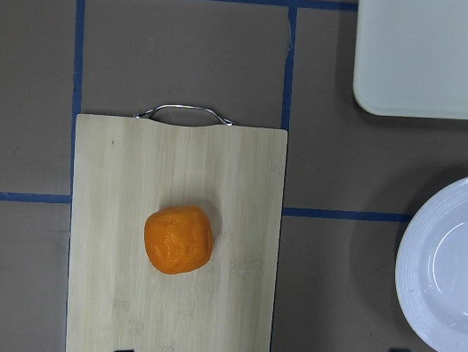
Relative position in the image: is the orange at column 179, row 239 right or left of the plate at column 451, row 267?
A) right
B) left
B) left
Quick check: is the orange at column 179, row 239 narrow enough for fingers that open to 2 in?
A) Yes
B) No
B) No
